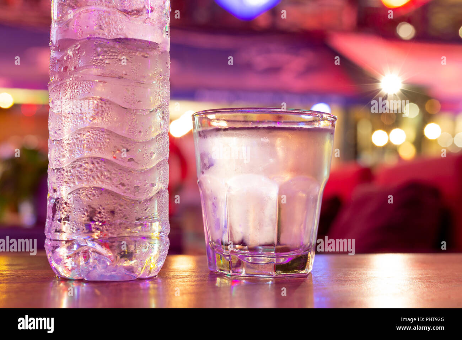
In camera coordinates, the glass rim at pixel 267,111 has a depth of 0.401 metres.
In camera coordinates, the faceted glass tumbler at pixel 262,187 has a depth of 0.406 metres.
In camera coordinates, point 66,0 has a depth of 0.416 metres.
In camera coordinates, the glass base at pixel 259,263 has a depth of 0.406 metres.
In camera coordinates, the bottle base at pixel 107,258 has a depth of 0.397 metres.
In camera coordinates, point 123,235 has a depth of 0.397 metres.
